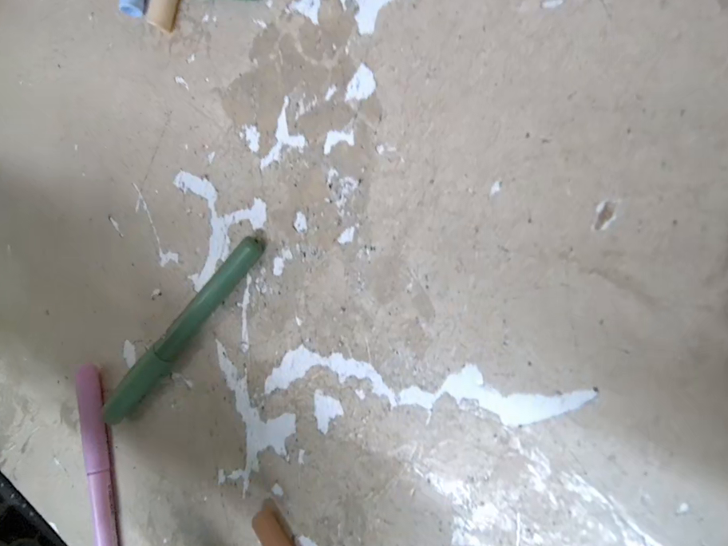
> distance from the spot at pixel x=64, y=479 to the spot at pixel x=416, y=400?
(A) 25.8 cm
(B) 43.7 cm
(A)
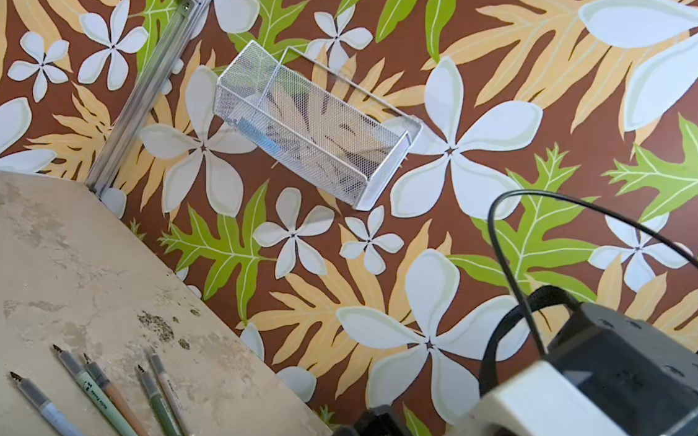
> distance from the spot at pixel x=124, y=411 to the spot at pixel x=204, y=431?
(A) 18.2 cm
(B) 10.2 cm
(B)
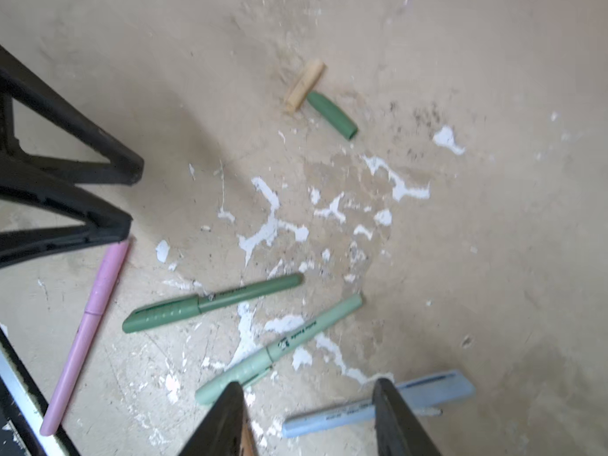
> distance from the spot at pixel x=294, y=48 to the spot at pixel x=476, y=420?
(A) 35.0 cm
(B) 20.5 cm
(A)
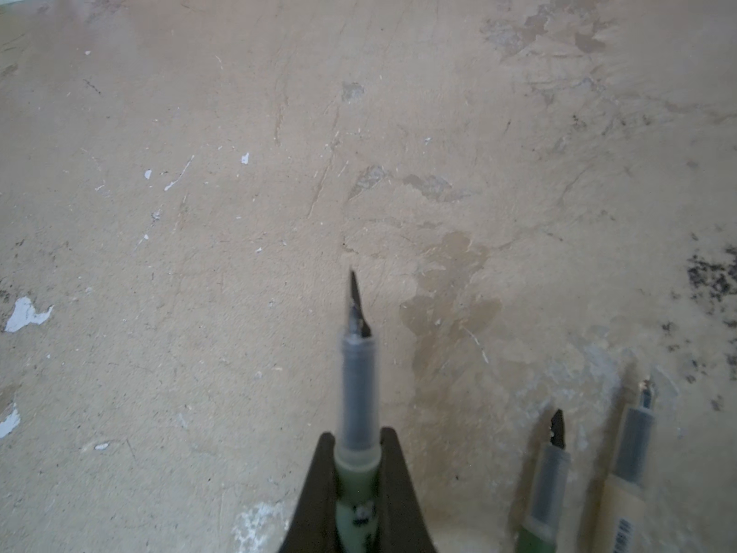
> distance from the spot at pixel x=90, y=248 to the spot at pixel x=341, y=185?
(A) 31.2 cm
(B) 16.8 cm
(B)
